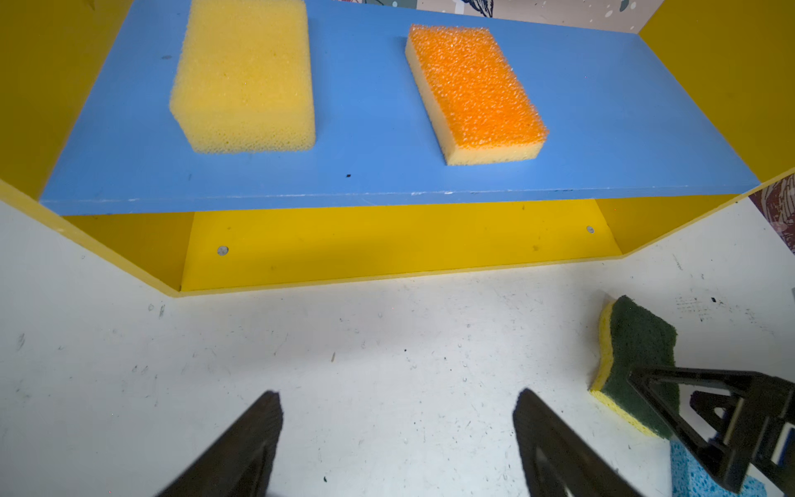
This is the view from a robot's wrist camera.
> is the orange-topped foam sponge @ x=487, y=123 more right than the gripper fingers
yes
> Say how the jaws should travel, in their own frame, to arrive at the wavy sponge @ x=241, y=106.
left: 8.0 centimetres / up: 8.2 centimetres / forward: 9.8 centimetres
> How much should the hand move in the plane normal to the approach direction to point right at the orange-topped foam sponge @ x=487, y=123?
right: 5.9 centimetres / up: 7.1 centimetres
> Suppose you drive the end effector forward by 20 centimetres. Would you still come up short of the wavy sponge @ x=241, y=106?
no
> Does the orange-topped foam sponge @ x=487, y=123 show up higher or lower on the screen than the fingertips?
higher
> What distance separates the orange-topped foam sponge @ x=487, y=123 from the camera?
17.9 centimetres
